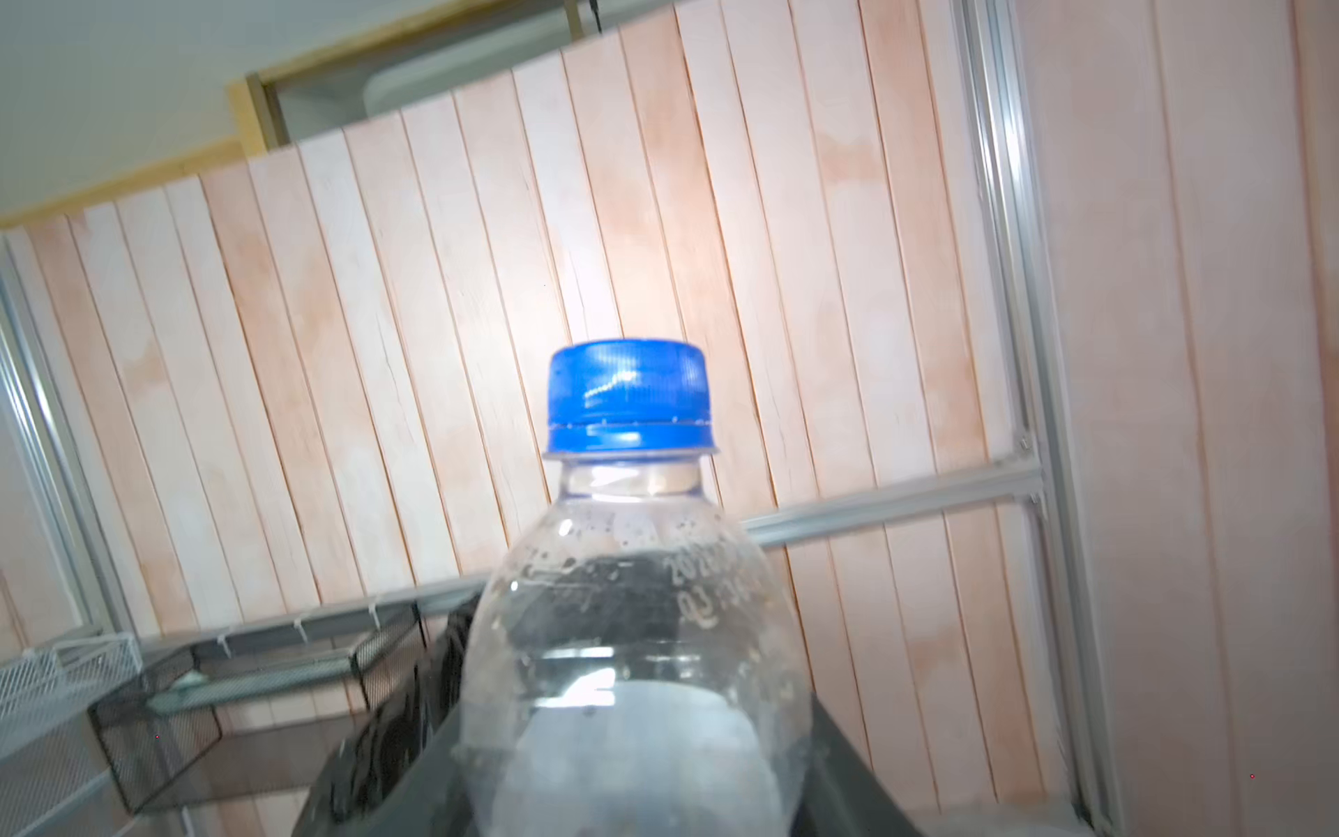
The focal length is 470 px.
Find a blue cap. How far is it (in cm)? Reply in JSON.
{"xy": [611, 420], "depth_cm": 7.7}
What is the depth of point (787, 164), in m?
0.527
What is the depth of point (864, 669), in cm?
58.3
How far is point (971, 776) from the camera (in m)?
0.575
